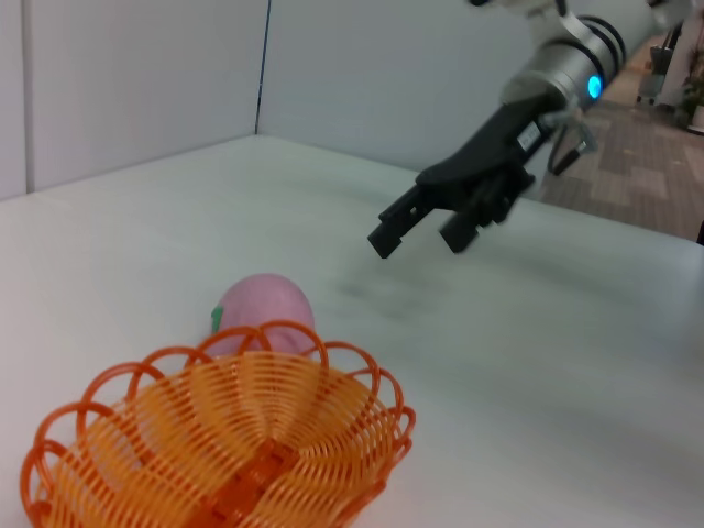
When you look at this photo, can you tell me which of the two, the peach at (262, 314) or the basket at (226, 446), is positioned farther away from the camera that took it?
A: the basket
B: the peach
B
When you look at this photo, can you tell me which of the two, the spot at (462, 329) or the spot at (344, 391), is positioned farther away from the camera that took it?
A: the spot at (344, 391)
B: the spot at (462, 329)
B
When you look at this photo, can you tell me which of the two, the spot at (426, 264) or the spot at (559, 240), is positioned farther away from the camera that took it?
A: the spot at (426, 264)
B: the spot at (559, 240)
B
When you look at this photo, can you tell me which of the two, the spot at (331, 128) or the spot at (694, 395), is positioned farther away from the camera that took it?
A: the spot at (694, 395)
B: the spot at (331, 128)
B
